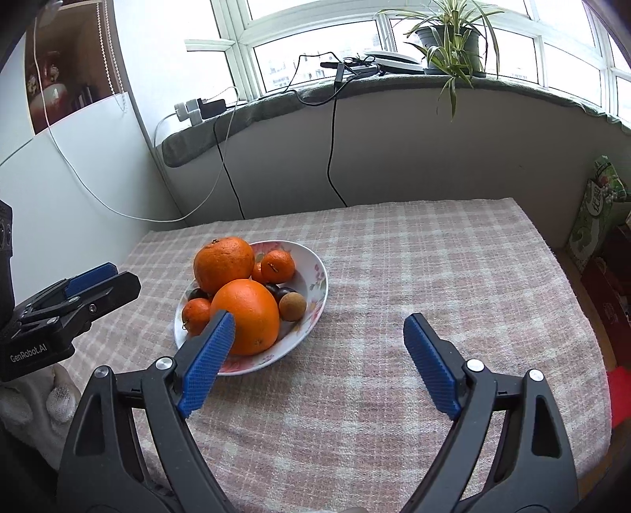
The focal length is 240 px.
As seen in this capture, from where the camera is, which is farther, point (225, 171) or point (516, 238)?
point (225, 171)

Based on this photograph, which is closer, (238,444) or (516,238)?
(238,444)

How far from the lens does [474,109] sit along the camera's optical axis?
1.078ft

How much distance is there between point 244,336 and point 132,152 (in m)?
0.612

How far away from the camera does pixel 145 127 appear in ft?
1.585

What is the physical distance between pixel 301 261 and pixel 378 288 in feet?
0.293

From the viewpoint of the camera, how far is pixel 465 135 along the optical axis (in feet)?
1.198

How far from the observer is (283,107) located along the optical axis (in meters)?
0.410

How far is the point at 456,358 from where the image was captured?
7.3 centimetres

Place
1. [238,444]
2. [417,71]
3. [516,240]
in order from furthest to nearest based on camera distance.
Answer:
[417,71] > [516,240] > [238,444]

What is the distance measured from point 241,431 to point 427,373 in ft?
0.541

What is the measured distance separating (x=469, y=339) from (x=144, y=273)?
51.6 centimetres

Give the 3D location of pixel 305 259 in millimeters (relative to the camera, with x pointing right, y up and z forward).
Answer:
(-13, -11, 268)

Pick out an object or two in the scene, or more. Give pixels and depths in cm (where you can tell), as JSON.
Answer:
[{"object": "table", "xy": [434, 257], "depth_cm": 26.1}, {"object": "white floral plate", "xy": [318, 276], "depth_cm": 24.3}, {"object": "brown longan", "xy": [293, 307], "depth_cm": 20.8}, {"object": "green bag", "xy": [600, 213]}]

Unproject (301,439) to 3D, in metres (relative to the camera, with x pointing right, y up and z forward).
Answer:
(-0.012, -0.145, 0.143)

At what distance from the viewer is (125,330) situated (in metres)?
0.273

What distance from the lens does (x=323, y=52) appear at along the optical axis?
35.45 inches

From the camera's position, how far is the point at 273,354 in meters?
0.182
